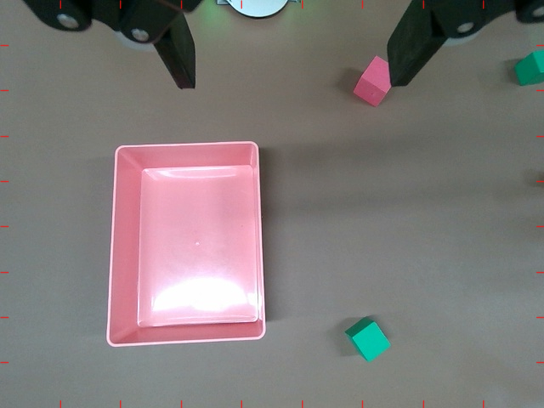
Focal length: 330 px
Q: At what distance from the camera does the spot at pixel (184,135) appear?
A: The distance between the lens and the spot at pixel (184,135) is 0.66 metres.
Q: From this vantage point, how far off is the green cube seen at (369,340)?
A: In this image, the depth of the green cube seen at (369,340) is roughly 0.55 metres.
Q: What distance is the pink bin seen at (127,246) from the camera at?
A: The depth at the pink bin seen at (127,246) is 0.57 metres.
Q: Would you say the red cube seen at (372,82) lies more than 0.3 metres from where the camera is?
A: Yes.
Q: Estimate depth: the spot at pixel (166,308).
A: The distance between the lens and the spot at pixel (166,308) is 0.59 metres.
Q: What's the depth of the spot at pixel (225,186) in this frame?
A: From where the picture was taken, the spot at pixel (225,186) is about 0.65 metres away.
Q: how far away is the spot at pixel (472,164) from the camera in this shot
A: The distance from the camera to the spot at pixel (472,164) is 0.68 metres.
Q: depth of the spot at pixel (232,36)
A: The spot at pixel (232,36) is at a depth of 0.72 metres.
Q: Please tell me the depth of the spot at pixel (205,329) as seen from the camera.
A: From the look of it, the spot at pixel (205,329) is 0.55 metres from the camera.
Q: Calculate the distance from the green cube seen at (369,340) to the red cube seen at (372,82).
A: distance from the green cube seen at (369,340) to the red cube seen at (372,82) is roughly 0.48 metres
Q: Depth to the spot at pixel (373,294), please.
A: The distance from the camera to the spot at pixel (373,294) is 0.62 metres.
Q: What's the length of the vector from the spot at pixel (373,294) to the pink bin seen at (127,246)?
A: The direct distance between the spot at pixel (373,294) and the pink bin seen at (127,246) works out to 0.45 metres.
